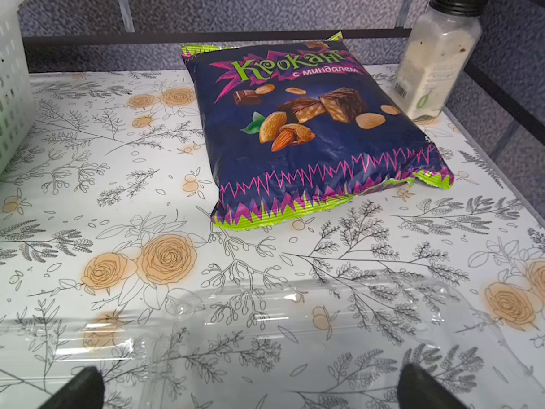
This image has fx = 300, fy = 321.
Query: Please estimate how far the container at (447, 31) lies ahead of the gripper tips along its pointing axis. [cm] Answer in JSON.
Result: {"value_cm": 24.0}
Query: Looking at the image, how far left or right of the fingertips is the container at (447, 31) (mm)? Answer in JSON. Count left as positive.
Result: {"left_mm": -174}
